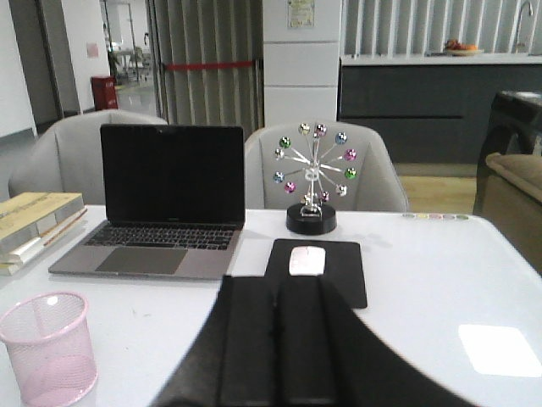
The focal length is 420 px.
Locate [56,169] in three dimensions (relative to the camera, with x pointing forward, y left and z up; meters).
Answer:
(1.242, 0.627, 0.072)

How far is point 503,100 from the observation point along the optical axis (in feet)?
6.73

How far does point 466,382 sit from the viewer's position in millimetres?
483

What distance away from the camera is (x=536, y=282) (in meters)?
0.66

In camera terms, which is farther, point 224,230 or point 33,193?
point 33,193

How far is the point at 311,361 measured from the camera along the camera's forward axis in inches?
3.29

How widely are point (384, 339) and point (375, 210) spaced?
18.95 inches

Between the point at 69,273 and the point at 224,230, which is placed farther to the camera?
the point at 224,230

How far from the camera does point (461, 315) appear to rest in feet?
1.95

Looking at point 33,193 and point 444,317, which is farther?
point 33,193

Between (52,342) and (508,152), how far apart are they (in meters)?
2.01

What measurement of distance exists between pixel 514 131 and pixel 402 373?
2.10 m

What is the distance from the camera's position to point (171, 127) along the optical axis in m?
0.84

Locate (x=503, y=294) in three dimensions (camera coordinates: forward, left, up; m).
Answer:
(0.638, -0.357, -0.153)

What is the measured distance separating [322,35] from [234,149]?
99.96 inches

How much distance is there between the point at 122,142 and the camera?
0.86 meters

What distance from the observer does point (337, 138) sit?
0.81 meters

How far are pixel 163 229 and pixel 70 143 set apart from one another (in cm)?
59.5

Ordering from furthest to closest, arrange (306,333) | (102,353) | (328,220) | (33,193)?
(33,193)
(328,220)
(102,353)
(306,333)

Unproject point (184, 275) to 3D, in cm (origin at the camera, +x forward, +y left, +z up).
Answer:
(69.2, 13.9, -13.5)

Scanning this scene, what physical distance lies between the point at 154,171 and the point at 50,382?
1.608ft

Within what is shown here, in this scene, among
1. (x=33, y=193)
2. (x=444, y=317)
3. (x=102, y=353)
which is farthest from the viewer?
(x=33, y=193)

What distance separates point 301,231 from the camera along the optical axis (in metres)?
0.84
